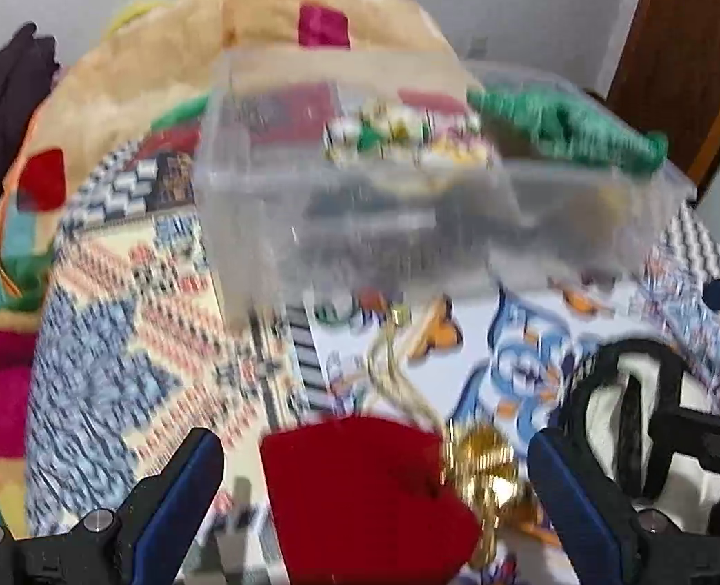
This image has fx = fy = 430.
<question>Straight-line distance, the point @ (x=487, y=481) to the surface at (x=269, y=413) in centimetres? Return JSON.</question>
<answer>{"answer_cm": 8.6}</answer>
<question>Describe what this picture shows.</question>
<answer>A gripper's two jaws reach over a patterned cloth holding a red pouch-like item with a shiny gold piece beside it, in front of a clear plastic container with a few colorful things in it.</answer>
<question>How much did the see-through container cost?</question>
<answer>Can't tell from the photo.</answer>
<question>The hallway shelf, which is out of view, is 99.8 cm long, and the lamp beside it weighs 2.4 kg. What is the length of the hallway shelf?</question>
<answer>The hallway shelf is 99.8 cm long.</answer>
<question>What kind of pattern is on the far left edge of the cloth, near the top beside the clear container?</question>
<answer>It has a black-and-white checkered pattern.</answer>
